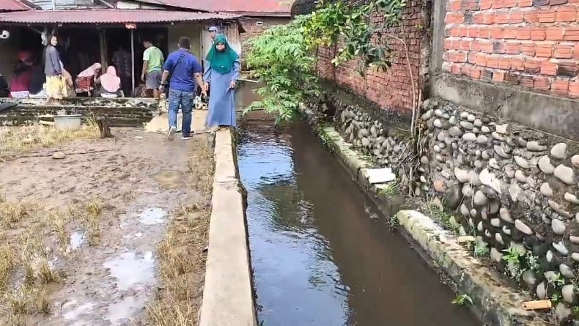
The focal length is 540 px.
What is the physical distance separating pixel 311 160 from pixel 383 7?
3.38 m

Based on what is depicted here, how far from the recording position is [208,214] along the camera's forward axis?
17.0ft

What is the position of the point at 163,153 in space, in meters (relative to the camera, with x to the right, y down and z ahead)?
(-1.85, -0.14, 7.89)

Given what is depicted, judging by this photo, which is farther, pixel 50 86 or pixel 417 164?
pixel 50 86

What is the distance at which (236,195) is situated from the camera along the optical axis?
5.37 meters

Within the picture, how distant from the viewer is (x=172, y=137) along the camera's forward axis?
884 cm

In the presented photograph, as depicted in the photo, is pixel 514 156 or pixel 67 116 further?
pixel 67 116

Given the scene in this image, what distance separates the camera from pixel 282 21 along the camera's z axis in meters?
25.5

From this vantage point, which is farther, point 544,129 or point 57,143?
point 57,143

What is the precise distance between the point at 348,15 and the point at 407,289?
416 cm

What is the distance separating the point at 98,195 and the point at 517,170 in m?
4.22

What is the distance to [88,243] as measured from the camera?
457 cm

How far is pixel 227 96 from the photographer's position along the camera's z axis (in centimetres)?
891

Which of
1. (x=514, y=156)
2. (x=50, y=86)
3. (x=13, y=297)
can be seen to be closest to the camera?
(x=13, y=297)

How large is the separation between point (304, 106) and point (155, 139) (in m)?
5.47

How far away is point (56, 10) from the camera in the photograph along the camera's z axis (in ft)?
45.0

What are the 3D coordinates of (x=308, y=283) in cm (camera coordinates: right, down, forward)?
(17, 107, 479)

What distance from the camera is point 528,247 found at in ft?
12.9

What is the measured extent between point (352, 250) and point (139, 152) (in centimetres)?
387

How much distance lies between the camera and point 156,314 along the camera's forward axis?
11.0 ft

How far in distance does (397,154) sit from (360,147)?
173cm

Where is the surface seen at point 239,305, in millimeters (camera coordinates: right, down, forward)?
(-298, 843, 3182)

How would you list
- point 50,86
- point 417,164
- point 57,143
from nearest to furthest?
point 417,164
point 57,143
point 50,86
